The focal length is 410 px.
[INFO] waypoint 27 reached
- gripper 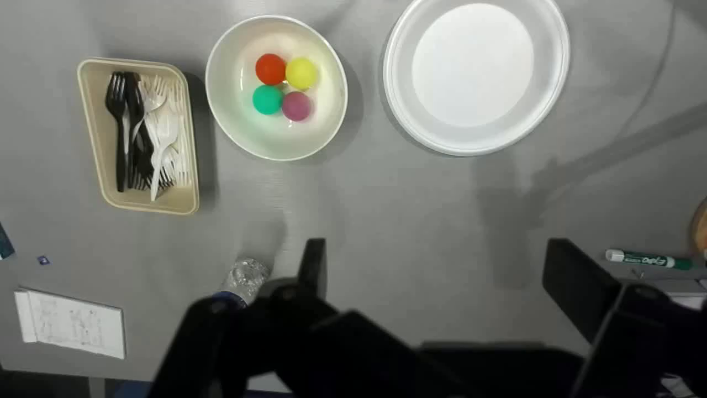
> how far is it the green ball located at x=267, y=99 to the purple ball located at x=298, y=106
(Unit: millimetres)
40 mm
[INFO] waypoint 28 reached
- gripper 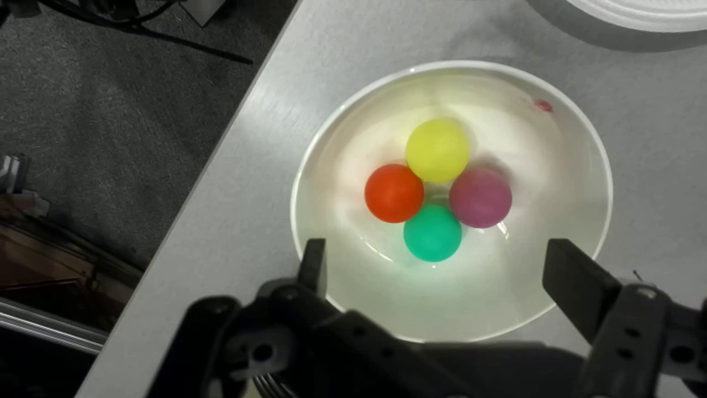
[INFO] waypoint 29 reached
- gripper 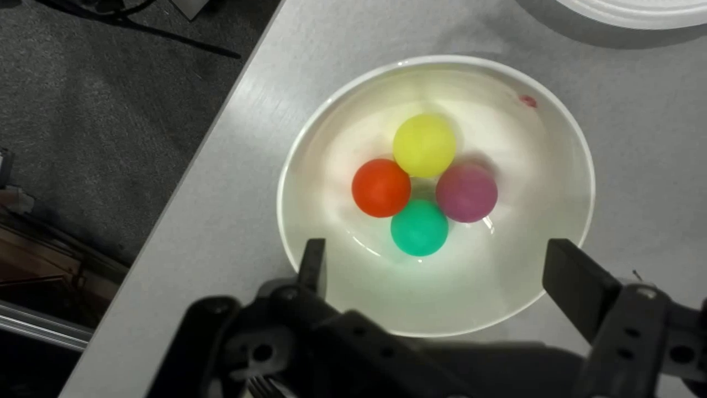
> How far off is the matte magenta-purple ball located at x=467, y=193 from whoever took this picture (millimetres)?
257 mm
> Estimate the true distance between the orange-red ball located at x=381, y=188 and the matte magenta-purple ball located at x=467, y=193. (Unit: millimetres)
55 mm
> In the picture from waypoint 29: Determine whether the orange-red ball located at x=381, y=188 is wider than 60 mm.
no
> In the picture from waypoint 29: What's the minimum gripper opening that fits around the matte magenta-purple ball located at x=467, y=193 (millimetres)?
39 mm
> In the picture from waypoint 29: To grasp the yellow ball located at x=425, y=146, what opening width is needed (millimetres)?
39 mm
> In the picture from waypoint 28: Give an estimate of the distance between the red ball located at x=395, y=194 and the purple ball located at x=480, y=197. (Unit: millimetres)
54 mm
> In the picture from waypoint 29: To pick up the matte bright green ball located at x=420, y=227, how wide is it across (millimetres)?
38 mm
